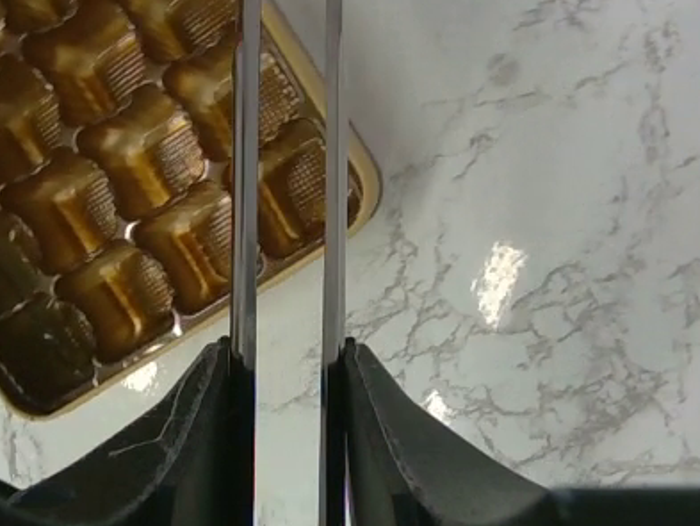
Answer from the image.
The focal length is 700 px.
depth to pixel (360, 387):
12 centimetres
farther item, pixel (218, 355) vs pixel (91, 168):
Pixel (91, 168)
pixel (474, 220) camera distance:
31 centimetres
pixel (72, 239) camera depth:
30 centimetres
